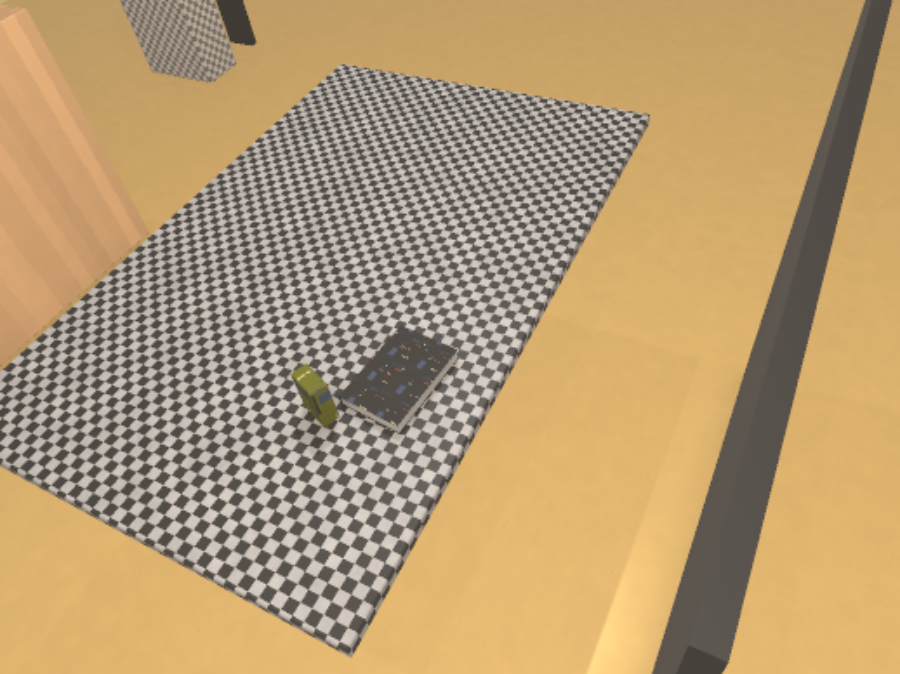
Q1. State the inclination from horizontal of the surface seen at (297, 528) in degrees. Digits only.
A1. 0

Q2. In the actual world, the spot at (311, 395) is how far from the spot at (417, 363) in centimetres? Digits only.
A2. 19.2

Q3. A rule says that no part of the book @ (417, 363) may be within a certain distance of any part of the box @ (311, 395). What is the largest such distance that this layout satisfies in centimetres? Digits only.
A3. 1.6

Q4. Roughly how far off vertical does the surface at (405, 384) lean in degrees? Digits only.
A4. 90

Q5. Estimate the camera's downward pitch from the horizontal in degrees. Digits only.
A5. 48

